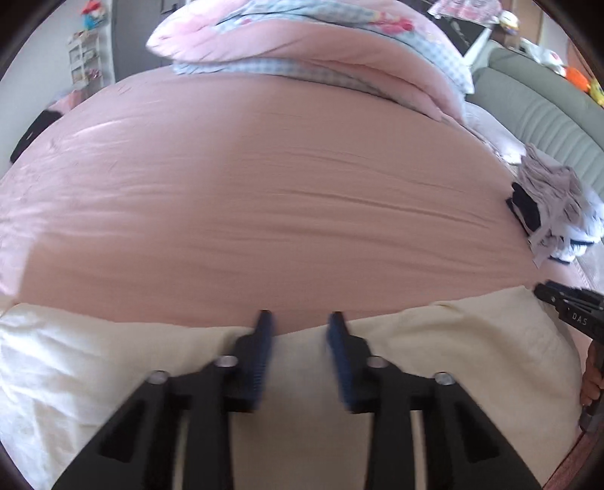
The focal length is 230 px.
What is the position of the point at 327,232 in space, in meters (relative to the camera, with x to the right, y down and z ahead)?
(0.019, -0.017, 0.154)

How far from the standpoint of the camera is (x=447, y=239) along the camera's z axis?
0.172m

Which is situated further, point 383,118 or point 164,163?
point 383,118

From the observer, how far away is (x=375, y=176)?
20.7cm

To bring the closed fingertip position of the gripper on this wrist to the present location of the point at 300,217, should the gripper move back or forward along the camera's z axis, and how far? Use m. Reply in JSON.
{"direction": "forward", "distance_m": 0.028}

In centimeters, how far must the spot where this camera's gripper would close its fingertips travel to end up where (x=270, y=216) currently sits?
7.0

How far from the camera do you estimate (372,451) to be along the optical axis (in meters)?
0.043

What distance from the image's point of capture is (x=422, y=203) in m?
0.196

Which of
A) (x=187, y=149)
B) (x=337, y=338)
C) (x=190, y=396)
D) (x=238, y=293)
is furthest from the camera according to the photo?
(x=187, y=149)

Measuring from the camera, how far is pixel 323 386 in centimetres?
9.1

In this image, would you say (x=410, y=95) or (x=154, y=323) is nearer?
(x=154, y=323)

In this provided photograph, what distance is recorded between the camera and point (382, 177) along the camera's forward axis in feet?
0.686

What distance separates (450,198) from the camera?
215mm

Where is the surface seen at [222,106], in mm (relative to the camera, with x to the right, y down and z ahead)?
(-111, -218, 273)

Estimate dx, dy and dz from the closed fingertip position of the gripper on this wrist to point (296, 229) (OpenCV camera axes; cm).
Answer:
(-0.2, -5.3, 2.1)

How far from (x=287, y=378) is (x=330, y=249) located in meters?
0.083

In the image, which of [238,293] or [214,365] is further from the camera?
[238,293]

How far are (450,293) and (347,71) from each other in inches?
21.89

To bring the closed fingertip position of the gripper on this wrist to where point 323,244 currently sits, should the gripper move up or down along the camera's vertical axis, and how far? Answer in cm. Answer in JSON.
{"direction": "up", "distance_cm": 4.3}

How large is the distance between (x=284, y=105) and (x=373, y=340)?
33.2 cm

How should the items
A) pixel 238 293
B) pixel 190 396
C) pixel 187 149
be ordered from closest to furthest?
pixel 190 396
pixel 238 293
pixel 187 149

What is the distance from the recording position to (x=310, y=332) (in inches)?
4.42

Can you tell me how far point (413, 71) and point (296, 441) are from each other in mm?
655

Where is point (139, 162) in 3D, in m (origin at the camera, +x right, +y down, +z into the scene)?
(-0.159, -0.095, 0.178)

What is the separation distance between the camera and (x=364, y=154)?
231 millimetres

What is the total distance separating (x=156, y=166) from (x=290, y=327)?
0.606 feet

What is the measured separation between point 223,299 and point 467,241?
21.1 cm
